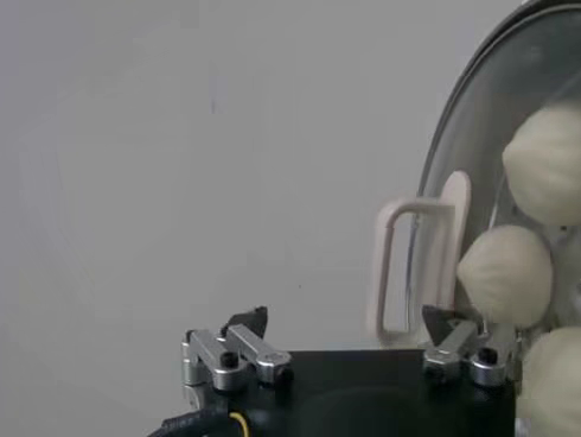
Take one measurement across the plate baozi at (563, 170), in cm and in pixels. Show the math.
Actual size ≈ 7.3 cm
Edge pixels: (563, 102), (563, 225)
Size in pixels = 225 − 102 = 123 px
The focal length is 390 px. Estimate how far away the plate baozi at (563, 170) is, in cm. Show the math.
Depth = focal length × actual size / size in pixels = 390 × 7.3 / 123 = 23.1 cm
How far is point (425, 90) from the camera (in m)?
0.519
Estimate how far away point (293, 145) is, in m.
0.515
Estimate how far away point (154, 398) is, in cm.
53.0
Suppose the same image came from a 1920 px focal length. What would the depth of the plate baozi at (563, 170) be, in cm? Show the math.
Depth = focal length × actual size / size in pixels = 1920 × 7.3 / 123 = 114.0 cm
